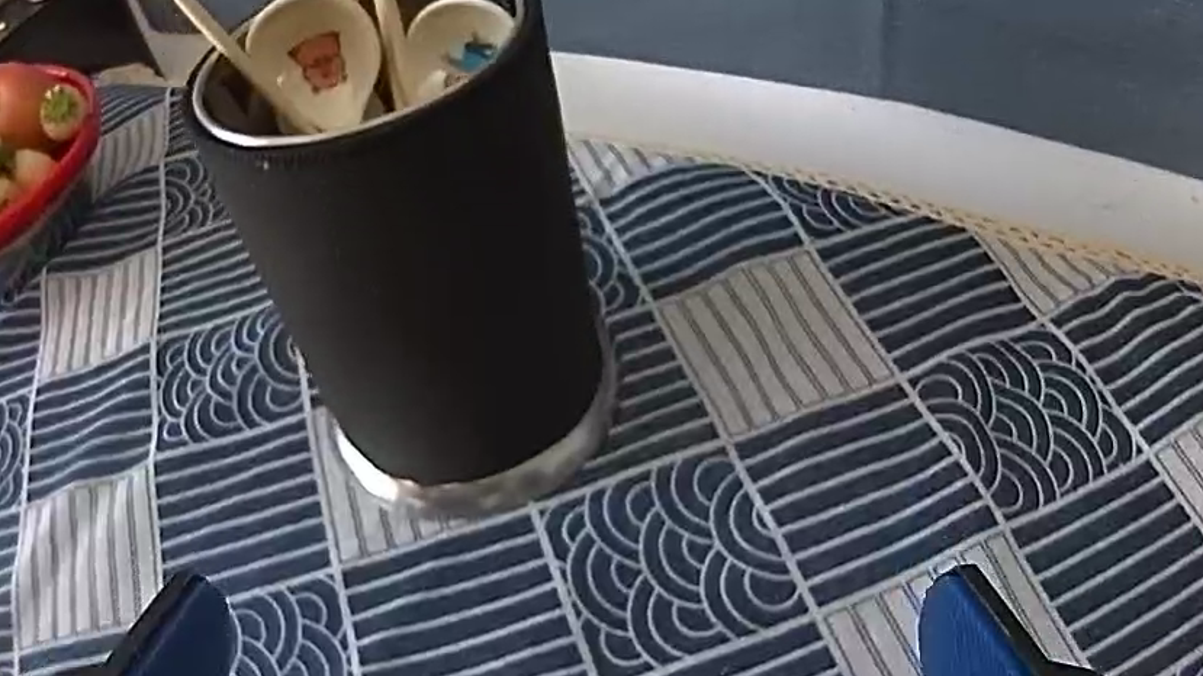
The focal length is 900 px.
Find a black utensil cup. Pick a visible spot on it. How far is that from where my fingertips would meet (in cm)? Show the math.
Where the fingertips would meet: pixel (571, 578), depth ≈ 12.9 cm
Black utensil cup: pixel (417, 248), depth ≈ 23.5 cm
Ahead = object depth − fingertip depth = 23.5 − 12.9 = 10.6 cm
Right of the fingertips ≈ -4.0 cm
Down from the fingertips ≈ -5.9 cm
Total distance = √(ahead² + right² + down²) = √(10.6² + (-4.0)² + (-5.9)²) = 12.8 cm
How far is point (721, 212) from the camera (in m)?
0.393
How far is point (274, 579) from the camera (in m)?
0.310
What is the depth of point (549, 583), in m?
0.295
